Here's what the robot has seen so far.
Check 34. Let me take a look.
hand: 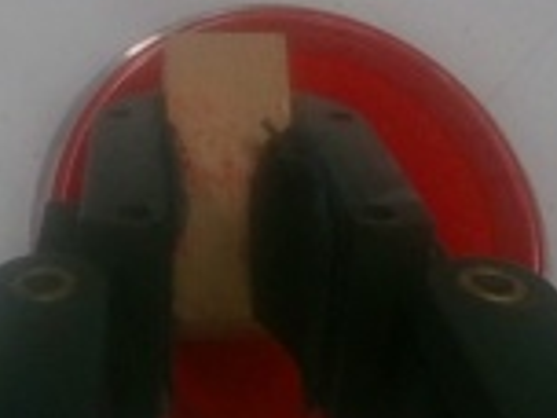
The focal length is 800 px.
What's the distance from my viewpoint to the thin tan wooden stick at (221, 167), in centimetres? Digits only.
9.3
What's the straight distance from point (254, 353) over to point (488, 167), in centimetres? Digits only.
5.2
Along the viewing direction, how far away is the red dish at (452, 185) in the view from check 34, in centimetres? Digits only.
13.3
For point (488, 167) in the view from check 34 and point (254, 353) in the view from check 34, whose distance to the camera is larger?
point (488, 167) in the view from check 34
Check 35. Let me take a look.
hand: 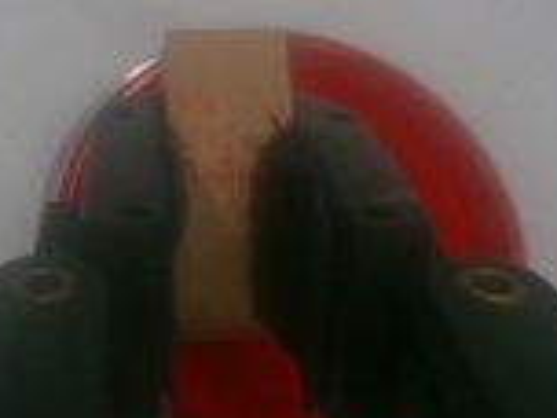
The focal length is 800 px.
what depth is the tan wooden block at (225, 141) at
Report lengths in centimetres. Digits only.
9.5
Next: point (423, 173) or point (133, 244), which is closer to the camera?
point (133, 244)
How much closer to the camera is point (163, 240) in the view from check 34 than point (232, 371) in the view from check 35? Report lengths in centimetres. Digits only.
3.7
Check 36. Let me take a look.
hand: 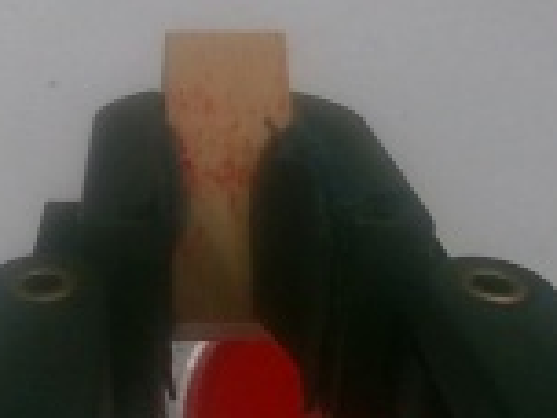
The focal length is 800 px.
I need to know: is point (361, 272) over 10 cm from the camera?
no
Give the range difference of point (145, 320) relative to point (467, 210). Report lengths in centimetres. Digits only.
-22.3
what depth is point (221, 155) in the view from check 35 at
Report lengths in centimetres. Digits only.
9.4
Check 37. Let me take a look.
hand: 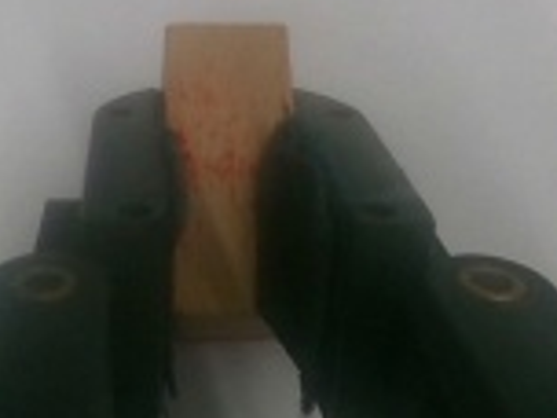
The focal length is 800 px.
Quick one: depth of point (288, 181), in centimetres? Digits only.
8.9
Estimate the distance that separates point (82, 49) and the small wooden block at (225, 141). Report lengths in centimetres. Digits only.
3.6
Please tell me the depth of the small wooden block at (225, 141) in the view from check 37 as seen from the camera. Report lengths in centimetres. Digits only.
9.3
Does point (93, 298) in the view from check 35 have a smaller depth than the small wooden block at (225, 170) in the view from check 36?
yes
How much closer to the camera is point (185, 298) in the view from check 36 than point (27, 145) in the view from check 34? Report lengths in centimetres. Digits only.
4.2
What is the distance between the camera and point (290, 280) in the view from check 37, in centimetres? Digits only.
8.8
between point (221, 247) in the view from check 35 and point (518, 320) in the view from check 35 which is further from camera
point (221, 247) in the view from check 35
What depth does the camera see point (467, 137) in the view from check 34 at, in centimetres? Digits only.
13.5
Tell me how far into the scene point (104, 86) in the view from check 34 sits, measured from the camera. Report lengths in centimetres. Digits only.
11.7
